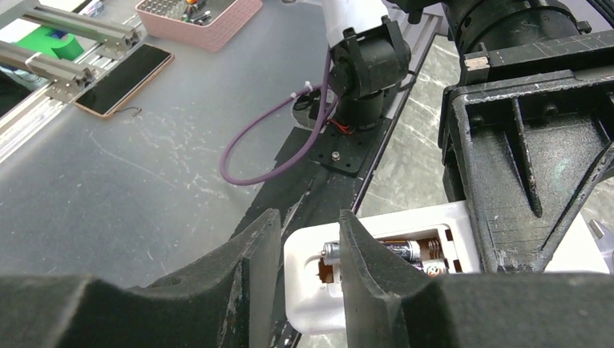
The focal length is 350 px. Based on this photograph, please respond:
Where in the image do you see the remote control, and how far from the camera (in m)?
(313, 308), 0.149 m

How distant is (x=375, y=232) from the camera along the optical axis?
0.156 metres

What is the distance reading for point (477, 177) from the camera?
139 mm

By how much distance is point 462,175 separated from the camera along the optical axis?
145 millimetres

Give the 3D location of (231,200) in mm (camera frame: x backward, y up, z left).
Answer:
(-452, -34, 97)

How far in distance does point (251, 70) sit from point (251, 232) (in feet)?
1.711

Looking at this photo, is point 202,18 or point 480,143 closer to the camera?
point 480,143

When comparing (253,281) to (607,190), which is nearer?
(253,281)

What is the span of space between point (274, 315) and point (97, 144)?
0.376 meters

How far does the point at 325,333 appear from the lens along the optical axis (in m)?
0.151

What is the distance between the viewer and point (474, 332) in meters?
0.030

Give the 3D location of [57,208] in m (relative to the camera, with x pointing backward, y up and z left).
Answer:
(-0.472, -0.045, 0.331)

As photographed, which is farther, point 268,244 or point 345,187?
point 345,187

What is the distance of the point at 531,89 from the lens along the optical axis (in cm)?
14.0

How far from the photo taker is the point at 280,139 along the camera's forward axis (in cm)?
50.1

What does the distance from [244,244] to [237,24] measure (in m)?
0.637

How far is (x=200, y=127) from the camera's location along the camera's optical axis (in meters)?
0.530

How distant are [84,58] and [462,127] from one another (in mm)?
739
